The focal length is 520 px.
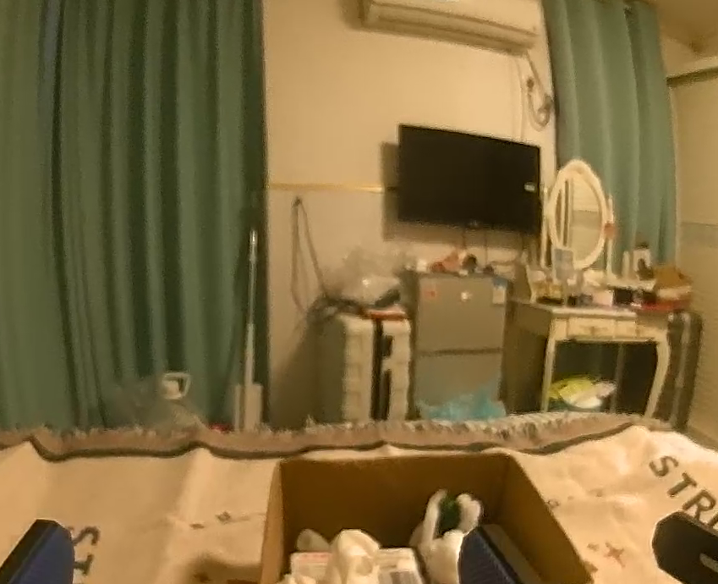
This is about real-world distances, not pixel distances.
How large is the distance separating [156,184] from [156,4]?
0.89 metres

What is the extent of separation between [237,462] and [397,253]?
1745 mm

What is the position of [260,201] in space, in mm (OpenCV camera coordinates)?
(-414, -402, 2232)

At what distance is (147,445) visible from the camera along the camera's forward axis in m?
0.61

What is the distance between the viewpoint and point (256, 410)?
2.18m

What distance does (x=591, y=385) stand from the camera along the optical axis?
231.4 cm

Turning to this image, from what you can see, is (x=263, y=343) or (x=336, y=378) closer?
(x=336, y=378)

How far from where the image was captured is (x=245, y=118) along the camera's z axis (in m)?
2.21

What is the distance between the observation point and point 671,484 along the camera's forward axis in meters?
0.55

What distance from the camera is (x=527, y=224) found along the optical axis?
241.5 centimetres

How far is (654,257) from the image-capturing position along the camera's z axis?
8.517 ft

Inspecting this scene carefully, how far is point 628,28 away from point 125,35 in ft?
8.78

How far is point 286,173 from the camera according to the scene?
2226 millimetres

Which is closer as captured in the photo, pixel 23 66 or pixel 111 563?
pixel 111 563

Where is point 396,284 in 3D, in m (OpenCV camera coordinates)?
(0.144, -0.030, 2.023)

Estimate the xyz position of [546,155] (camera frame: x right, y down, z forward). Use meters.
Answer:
(0.957, -0.707, 2.462)

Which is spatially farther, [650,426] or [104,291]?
[104,291]

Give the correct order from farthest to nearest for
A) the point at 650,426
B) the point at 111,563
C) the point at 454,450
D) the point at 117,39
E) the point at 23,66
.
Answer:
the point at 117,39, the point at 23,66, the point at 650,426, the point at 454,450, the point at 111,563

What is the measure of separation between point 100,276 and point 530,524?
2.12 m

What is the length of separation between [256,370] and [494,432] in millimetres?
1626

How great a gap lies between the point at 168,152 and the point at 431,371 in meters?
1.44

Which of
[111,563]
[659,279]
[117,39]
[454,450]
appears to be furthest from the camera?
[659,279]

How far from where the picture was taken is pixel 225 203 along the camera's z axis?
86.99 inches
